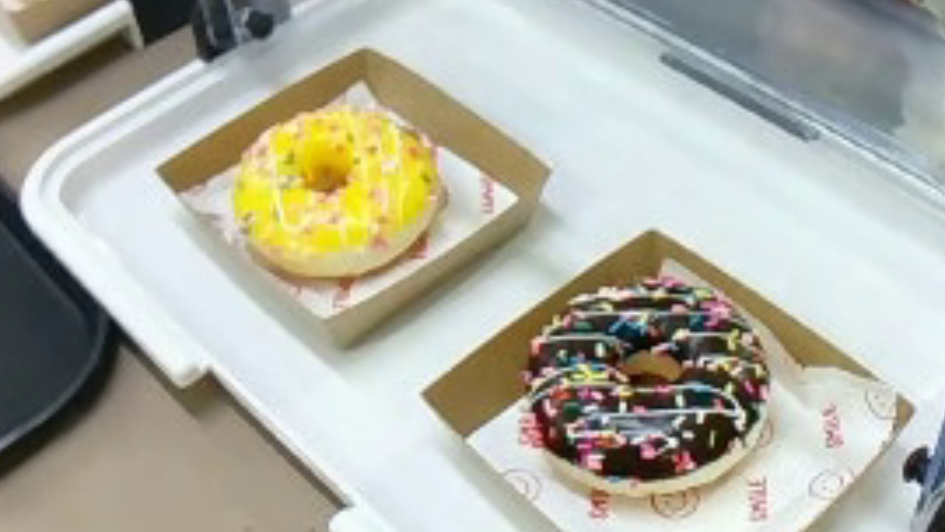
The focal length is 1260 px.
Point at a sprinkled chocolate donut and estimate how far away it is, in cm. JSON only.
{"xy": [645, 379], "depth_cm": 46.9}
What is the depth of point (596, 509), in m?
0.466
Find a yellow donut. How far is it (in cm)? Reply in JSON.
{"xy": [341, 194], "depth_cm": 55.5}
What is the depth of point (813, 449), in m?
0.481
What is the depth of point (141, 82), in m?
0.685
